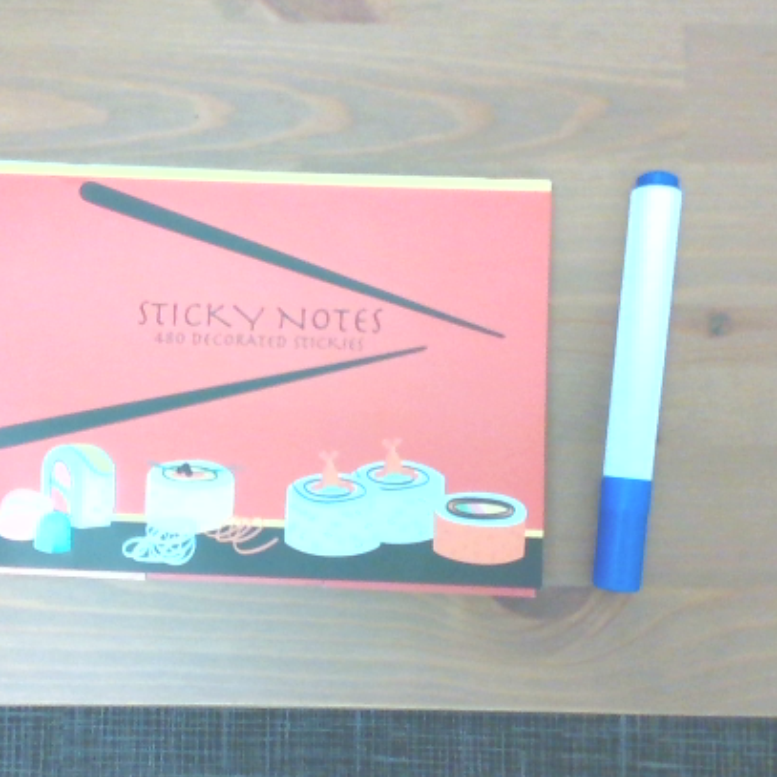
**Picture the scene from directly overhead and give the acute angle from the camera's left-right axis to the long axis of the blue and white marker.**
around 84 degrees

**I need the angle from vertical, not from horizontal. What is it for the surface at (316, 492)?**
around 86 degrees

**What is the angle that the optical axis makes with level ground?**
around 84 degrees

